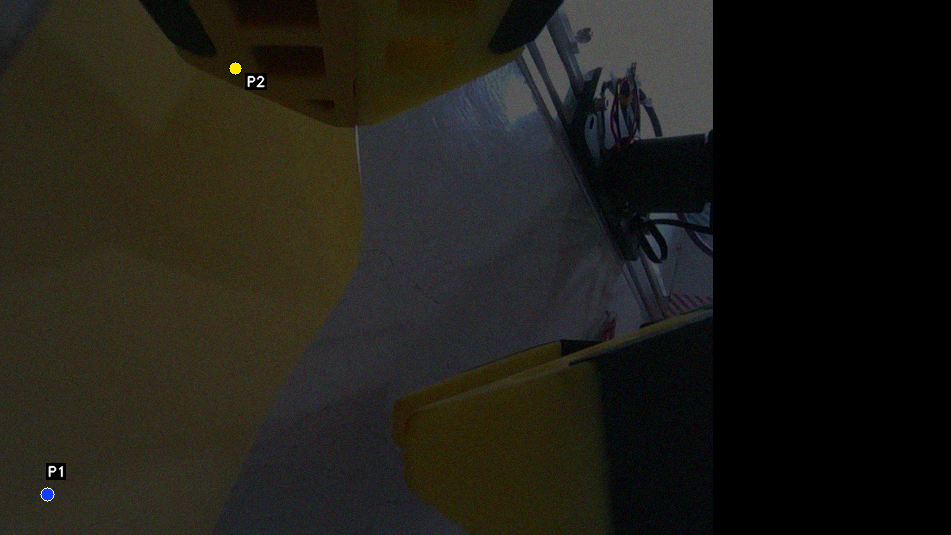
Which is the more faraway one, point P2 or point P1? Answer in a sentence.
The farther one is point P1.
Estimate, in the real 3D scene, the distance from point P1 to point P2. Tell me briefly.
roughly 11.6 centimetres
